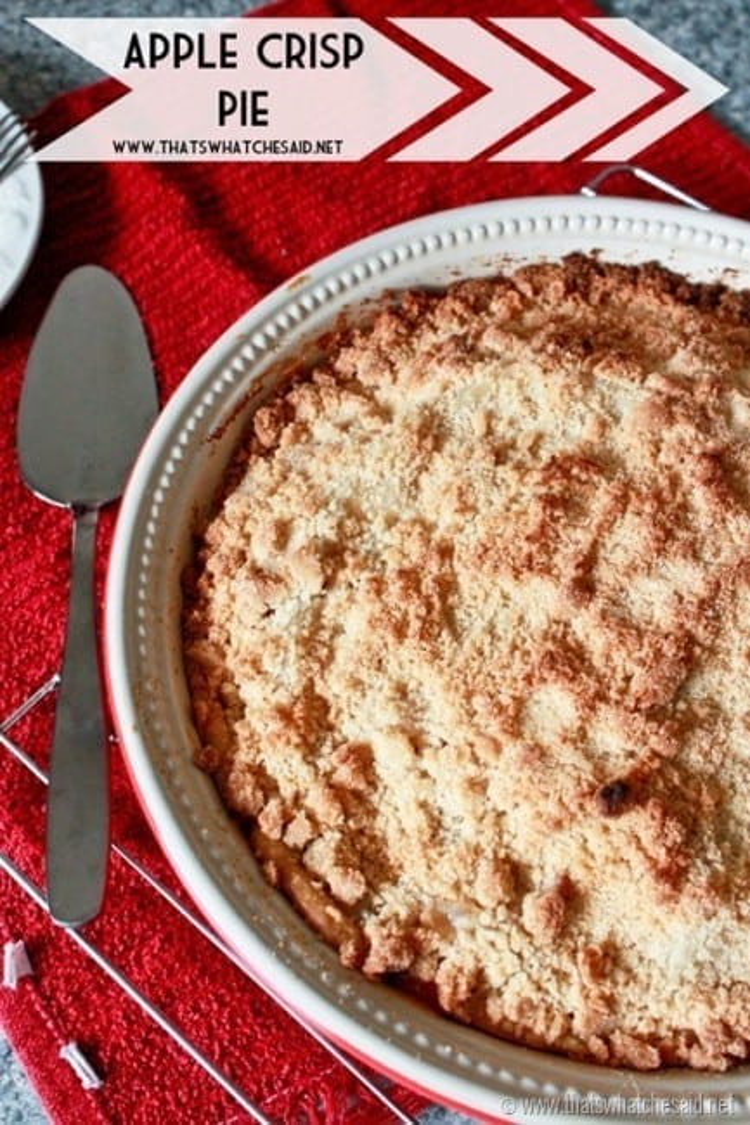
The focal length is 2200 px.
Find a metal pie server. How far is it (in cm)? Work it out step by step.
Pixel: (85, 475)
Edge pixels: (75, 921), (90, 267)
Span in pixels = √((90 - 75)² + (921 - 267)²) = 654 px
Actual span ≈ 23.5 cm
Depth = focal length · actual span / span in pixels = 2200 · 23.5 / 654 = 79.1 cm
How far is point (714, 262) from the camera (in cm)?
76.4
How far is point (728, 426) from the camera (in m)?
0.728
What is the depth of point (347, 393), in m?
0.747
